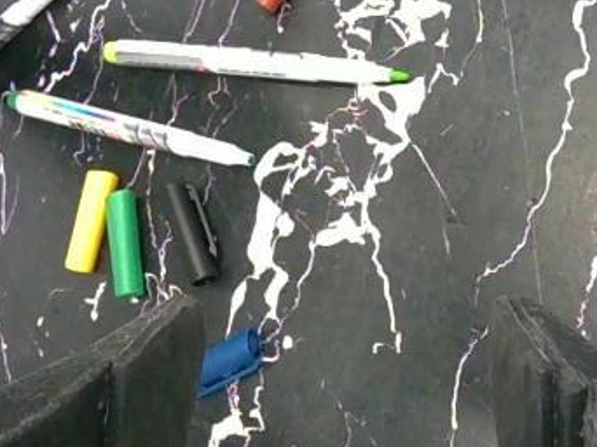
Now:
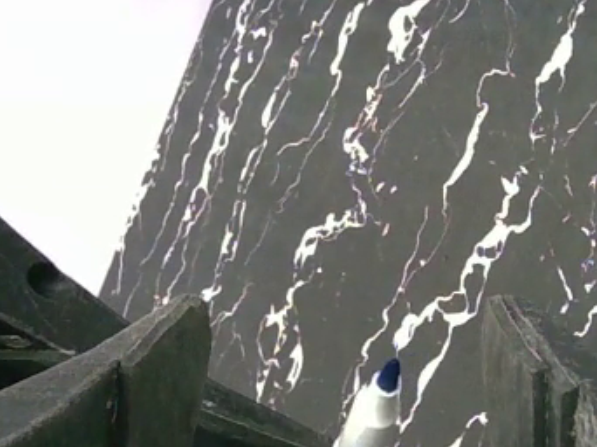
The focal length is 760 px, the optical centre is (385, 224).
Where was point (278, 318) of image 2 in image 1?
out of view
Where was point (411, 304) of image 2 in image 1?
out of view
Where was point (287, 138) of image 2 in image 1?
out of view
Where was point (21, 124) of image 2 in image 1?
out of view
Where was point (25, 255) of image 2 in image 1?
moved
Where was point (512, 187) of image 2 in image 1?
out of view
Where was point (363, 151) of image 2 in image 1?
out of view
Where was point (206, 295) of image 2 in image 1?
out of view
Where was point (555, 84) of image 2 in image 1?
out of view
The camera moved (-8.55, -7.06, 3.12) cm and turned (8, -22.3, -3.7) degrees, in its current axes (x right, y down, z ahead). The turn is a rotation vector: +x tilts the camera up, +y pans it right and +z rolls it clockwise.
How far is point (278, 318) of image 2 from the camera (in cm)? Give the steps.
Match in image 1: out of view, so can't triangulate
Depth ≈ 48.1 cm
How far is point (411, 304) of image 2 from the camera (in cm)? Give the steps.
Match in image 1: out of view, so can't triangulate
Depth ≈ 40.8 cm
